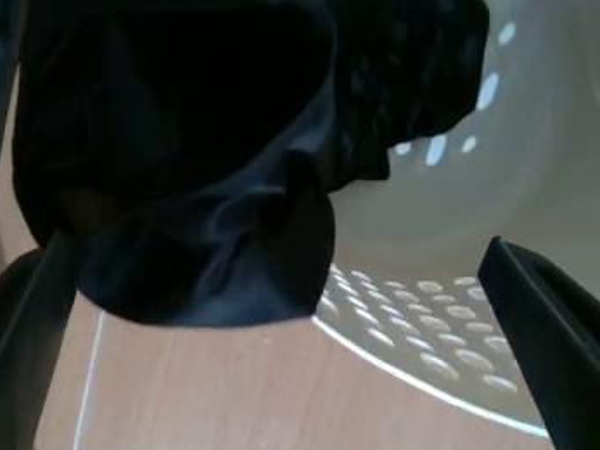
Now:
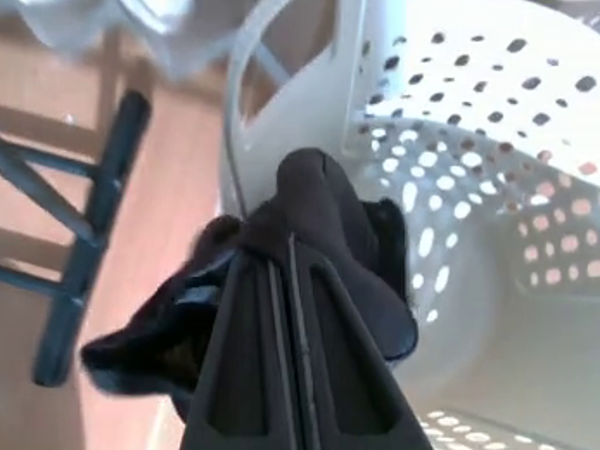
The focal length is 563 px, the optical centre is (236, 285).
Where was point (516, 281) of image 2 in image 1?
[596, 92]
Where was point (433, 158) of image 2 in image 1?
out of view
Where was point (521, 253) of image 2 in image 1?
out of view
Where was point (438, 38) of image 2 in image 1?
out of view
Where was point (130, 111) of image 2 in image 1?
out of view
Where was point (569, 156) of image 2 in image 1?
out of view
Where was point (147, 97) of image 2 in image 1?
out of view
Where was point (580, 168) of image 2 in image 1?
out of view
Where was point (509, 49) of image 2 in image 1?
out of view
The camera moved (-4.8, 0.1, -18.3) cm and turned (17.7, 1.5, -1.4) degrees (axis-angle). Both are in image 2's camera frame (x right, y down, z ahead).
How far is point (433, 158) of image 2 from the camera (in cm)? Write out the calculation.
Match in image 1: out of view, so can't triangulate
Depth ≈ 70.4 cm
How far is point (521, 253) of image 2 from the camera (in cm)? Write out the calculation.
Match in image 1: out of view, so can't triangulate
Depth ≈ 68.6 cm
